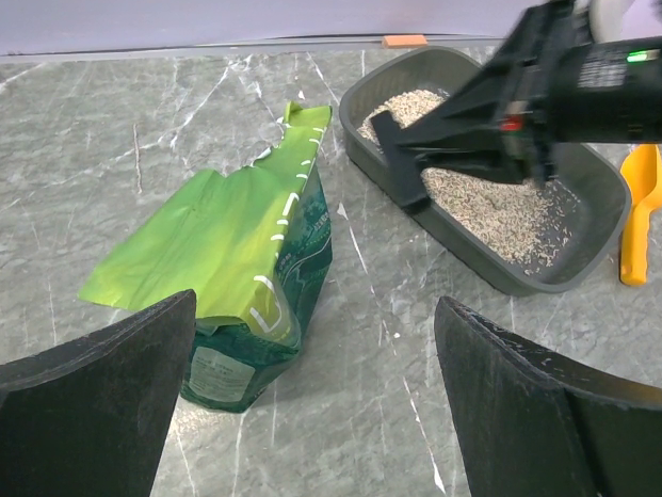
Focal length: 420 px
Question: which one closer to camera, the spot at column 253, row 271 or the spot at column 572, row 199?
A) the spot at column 253, row 271
B) the spot at column 572, row 199
Answer: A

Question: What is the distance between the camera and the spot at column 405, row 110?
A) 288.4 centimeters
B) 27.3 centimeters
C) 131.4 centimeters
D) 59.8 centimeters
Answer: D

Question: Is the spot at column 127, row 20 less than 120 centimeters away from where the picture was taken?
A) No
B) Yes
Answer: B

